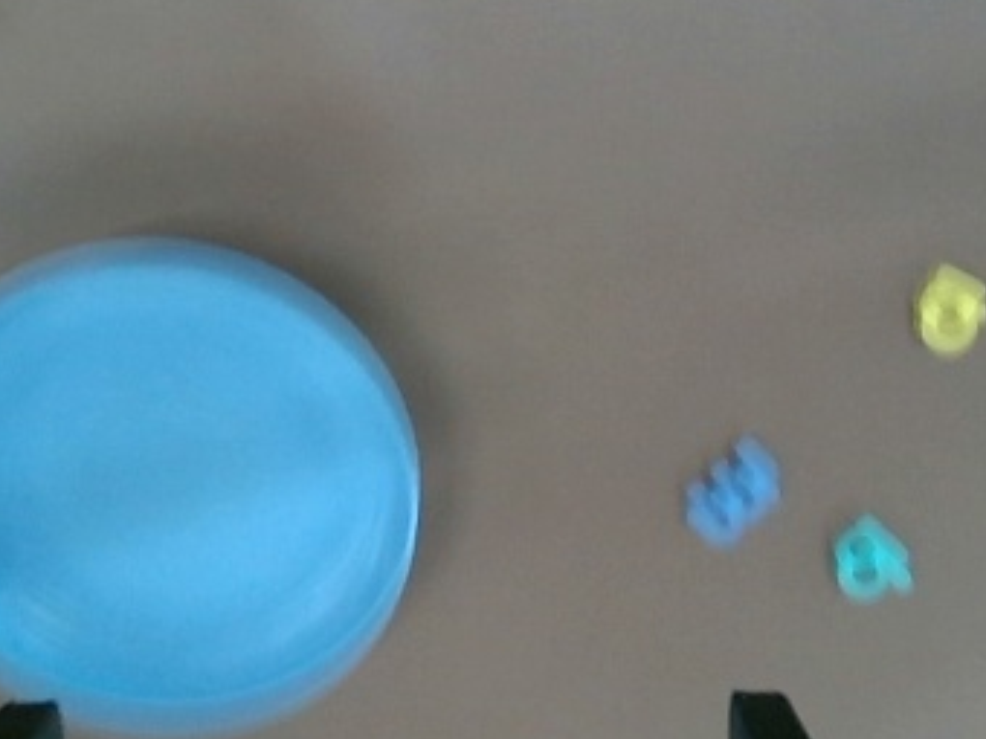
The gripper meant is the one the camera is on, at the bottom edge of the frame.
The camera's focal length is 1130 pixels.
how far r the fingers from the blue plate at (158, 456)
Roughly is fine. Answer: about 30 centimetres
